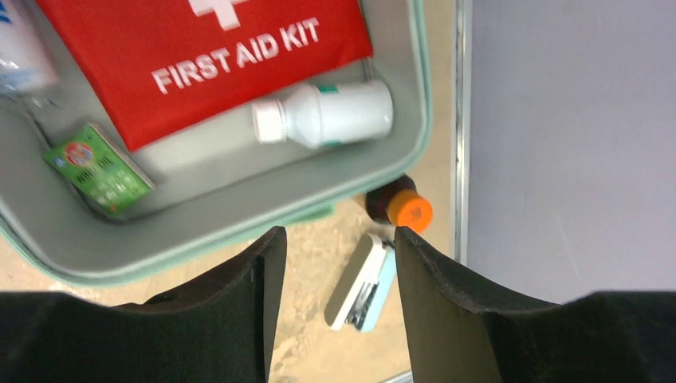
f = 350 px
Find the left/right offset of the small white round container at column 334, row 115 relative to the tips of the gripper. 0.005 m left.
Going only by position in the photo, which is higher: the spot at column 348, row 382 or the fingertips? The fingertips.
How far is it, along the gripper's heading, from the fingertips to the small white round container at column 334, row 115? 0.116 m.
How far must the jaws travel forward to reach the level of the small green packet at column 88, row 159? 0.076 m.
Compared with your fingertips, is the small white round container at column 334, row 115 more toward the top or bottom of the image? Top.
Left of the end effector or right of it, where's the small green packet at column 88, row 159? Left.
